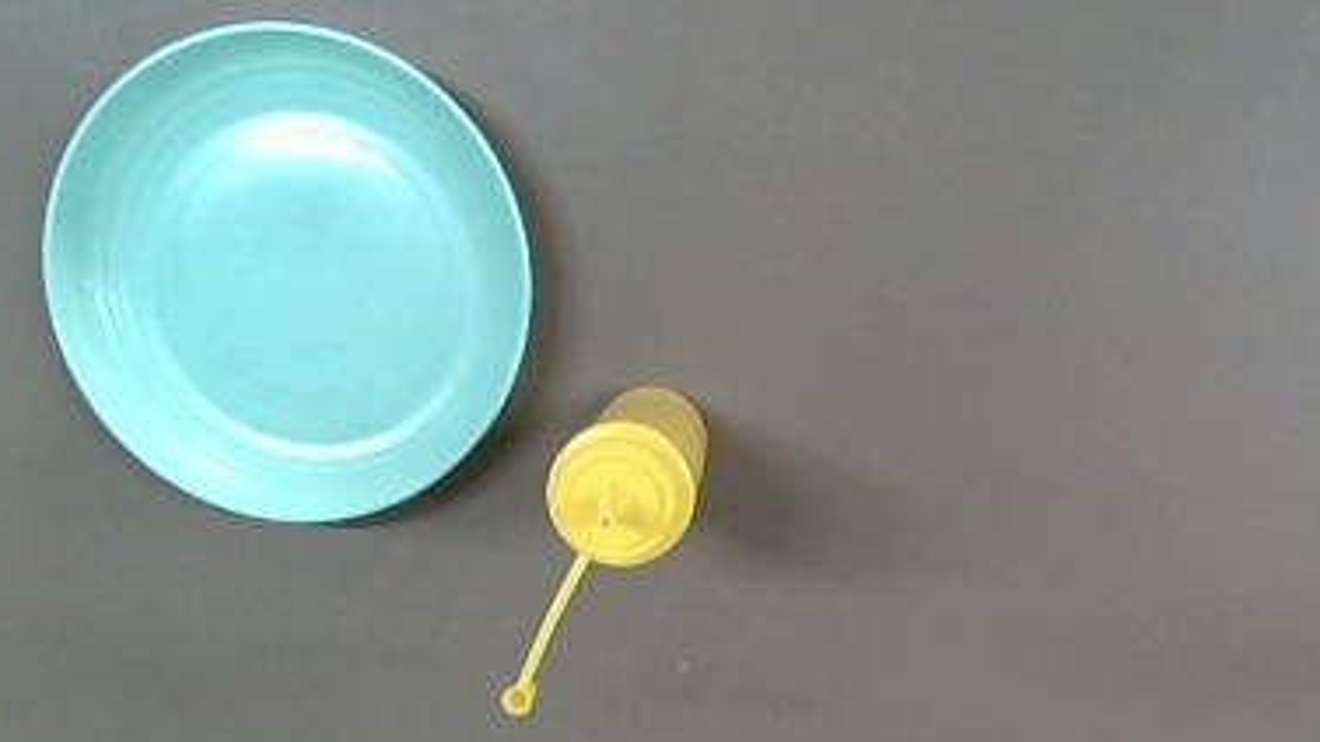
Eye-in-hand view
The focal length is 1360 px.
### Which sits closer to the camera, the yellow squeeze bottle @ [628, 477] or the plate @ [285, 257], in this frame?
The yellow squeeze bottle.

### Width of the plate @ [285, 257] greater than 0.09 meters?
Yes.

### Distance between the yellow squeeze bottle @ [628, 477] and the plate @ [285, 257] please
That's roughly 22.8 centimeters.

